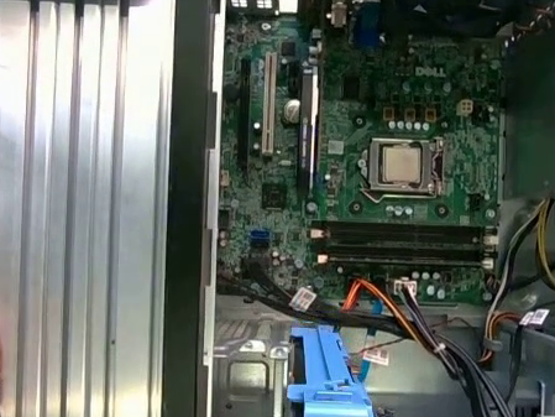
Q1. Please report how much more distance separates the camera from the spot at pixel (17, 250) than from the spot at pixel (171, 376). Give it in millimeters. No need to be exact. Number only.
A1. 185

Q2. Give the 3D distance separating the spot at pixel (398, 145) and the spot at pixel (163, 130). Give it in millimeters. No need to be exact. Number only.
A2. 208

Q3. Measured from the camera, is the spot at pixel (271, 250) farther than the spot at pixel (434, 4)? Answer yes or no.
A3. yes

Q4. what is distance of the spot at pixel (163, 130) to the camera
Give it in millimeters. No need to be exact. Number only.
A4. 451

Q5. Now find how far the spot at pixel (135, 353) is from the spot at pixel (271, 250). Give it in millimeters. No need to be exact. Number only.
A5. 156

